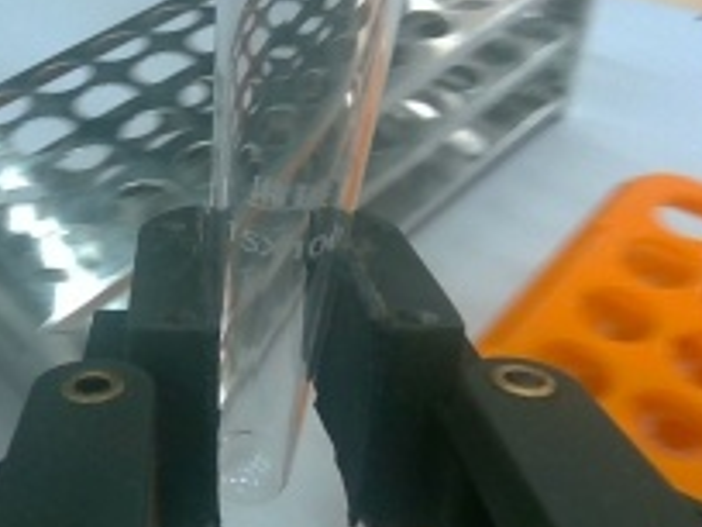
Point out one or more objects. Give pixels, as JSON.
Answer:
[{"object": "glass tube", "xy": [304, 177]}]

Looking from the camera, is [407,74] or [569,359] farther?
[407,74]

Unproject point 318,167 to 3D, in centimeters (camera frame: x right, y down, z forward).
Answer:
(-0.4, -1.0, 7.9)

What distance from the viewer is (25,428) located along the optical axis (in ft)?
0.205

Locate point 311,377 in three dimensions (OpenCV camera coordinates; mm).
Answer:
(-5, 15, 97)

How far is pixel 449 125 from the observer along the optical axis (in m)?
0.265

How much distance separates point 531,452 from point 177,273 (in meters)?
0.042

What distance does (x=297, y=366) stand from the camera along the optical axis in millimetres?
93

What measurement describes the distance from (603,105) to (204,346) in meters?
0.304

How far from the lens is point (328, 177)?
3.14 inches

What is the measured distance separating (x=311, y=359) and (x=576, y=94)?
0.288 m

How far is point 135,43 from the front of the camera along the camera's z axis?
24.0 cm

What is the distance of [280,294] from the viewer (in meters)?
0.087

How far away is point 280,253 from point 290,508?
0.142m

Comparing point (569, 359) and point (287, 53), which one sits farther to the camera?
point (569, 359)

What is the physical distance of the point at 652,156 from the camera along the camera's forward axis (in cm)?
32.0

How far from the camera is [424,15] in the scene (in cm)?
25.3

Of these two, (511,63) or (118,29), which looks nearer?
(118,29)
